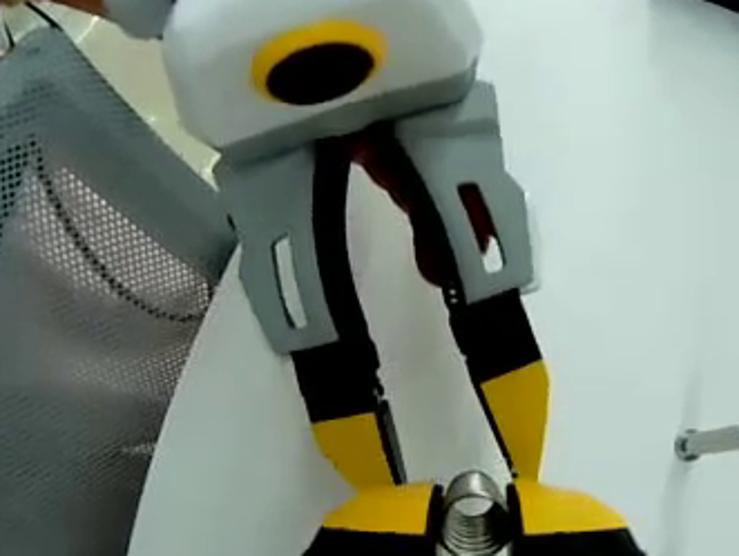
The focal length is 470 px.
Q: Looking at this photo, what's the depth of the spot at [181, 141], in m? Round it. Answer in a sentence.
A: From the viewpoint of this photo, the spot at [181, 141] is 1.42m away.
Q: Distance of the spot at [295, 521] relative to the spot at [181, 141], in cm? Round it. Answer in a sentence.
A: A straight line from the spot at [181, 141] to the spot at [295, 521] would be 146cm long.
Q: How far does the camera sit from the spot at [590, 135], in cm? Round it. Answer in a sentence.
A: The spot at [590, 135] lies at roughly 26cm from the camera.
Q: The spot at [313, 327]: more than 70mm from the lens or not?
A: yes
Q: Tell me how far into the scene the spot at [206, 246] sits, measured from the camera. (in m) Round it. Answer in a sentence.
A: The spot at [206, 246] lies at roughly 0.26m from the camera.
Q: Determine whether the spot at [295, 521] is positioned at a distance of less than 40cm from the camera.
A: yes
